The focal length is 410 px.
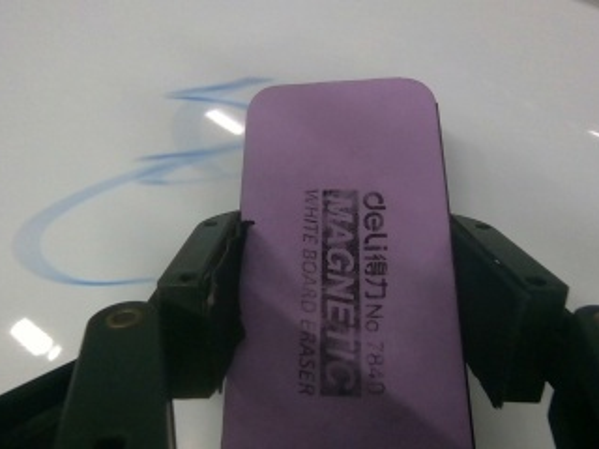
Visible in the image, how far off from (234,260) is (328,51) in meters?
0.10

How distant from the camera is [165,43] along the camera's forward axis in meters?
0.16

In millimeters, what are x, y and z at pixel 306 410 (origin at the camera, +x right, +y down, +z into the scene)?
(1, 35, 76)

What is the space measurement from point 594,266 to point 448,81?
0.08 metres

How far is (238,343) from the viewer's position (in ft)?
0.27

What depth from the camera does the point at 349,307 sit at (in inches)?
3.17

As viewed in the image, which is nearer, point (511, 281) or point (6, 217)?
point (511, 281)

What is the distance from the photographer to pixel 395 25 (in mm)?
152

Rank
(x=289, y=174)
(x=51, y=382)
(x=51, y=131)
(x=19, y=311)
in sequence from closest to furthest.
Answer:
(x=51, y=382) < (x=289, y=174) < (x=19, y=311) < (x=51, y=131)

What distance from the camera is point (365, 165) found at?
0.289 ft

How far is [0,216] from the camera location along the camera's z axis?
0.446 ft

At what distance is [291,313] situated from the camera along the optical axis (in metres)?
0.08

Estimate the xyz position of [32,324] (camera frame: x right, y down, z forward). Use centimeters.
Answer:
(-8.1, 3.0, 12.3)

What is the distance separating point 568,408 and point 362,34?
135 millimetres

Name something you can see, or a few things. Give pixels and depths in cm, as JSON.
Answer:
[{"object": "purple eraser", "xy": [345, 281], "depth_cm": 8.2}, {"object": "blue scribble", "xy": [32, 240], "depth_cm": 13.2}]

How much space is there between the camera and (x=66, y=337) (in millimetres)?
121

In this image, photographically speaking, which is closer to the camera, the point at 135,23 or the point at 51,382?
the point at 51,382

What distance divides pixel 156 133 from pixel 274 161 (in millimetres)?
71
